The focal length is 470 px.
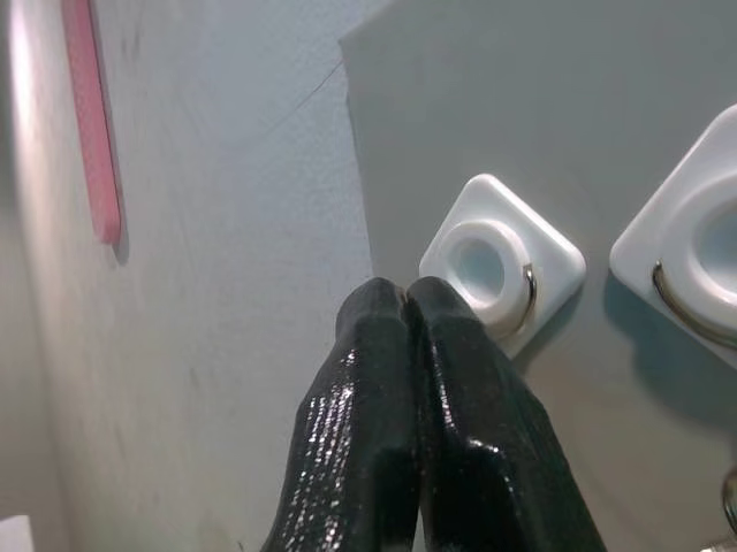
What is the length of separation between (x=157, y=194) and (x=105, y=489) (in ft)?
2.16

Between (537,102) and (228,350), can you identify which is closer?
(537,102)

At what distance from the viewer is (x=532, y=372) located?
118 millimetres

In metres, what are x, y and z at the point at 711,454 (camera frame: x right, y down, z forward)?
(0.066, 0.035, 0.089)

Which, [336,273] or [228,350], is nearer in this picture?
[336,273]

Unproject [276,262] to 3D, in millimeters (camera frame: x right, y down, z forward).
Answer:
(-46, -5, 233)

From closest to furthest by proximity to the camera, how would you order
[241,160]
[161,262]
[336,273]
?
[336,273]
[241,160]
[161,262]

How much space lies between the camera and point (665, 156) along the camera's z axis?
0.09 metres

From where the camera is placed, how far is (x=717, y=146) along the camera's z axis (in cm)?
7.8

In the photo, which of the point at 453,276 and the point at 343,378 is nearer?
the point at 343,378

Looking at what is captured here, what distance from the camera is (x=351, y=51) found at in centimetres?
16.1

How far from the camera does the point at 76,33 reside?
1.545ft

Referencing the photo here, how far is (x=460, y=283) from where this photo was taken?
12.9 cm

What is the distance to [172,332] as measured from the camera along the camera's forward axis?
15.68 inches

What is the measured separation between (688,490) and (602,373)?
0.03 meters

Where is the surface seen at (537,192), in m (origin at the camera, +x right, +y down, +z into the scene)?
(0.041, -0.019, 0.113)

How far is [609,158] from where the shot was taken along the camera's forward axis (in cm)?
9.9

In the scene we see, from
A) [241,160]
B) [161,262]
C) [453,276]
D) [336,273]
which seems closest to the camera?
[453,276]

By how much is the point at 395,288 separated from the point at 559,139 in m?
0.05

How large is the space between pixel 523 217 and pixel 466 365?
2.36 inches

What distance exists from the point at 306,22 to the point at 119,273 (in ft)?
1.38

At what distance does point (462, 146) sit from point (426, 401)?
0.08 m

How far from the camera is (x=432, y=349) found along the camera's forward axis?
71mm
